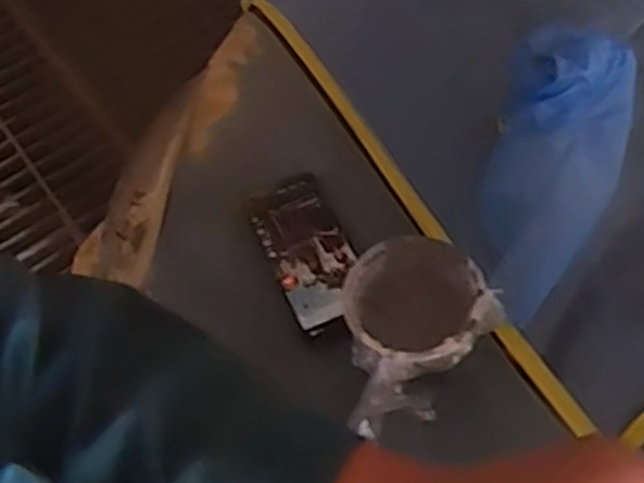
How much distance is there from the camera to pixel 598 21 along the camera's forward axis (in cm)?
79.8

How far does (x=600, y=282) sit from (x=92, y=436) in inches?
17.84

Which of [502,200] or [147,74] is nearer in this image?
[502,200]

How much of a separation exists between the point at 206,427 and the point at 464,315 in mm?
229

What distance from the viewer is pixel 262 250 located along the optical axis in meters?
0.72

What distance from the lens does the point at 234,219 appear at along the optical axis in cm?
74.4

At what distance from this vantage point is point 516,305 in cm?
67.4

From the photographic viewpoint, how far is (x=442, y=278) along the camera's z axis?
57.4 cm

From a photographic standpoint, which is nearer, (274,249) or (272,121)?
(274,249)

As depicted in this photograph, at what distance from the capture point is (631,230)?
27.19 inches

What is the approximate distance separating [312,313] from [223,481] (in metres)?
0.31

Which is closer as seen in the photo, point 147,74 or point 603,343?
point 603,343

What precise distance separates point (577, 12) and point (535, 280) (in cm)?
29.0

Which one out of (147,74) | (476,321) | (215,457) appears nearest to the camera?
(215,457)

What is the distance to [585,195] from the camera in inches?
26.71

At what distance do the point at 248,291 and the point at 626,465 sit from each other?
0.42 metres

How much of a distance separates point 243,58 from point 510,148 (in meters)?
0.35

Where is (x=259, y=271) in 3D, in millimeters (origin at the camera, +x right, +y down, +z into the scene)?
(-54, 26, 710)

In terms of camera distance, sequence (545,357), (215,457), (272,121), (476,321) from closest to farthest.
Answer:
1. (215,457)
2. (476,321)
3. (545,357)
4. (272,121)

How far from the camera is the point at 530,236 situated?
2.223ft

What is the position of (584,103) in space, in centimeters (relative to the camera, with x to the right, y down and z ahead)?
(20.7, -10.9, 66.8)

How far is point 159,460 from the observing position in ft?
1.23

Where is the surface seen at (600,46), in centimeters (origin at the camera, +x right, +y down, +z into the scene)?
(21.8, -15.3, 66.4)
